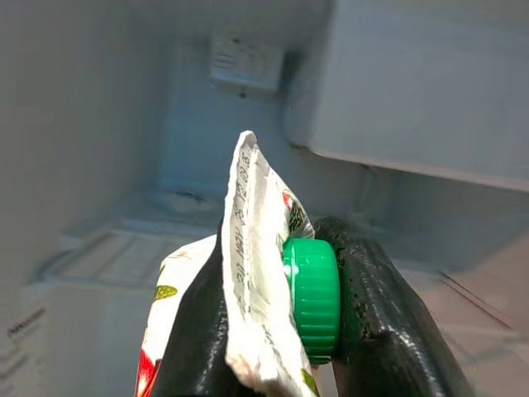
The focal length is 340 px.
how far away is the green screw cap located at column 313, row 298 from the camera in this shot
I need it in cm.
Close to 6.8 centimeters.
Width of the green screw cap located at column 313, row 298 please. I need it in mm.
I'd put it at 10 millimeters.
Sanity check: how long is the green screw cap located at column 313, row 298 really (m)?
I make the green screw cap located at column 313, row 298 about 0.027 meters.
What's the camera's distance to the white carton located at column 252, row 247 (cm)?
Maybe 6.9 centimeters.
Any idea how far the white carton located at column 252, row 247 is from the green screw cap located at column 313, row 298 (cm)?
Close to 1.6 centimeters.
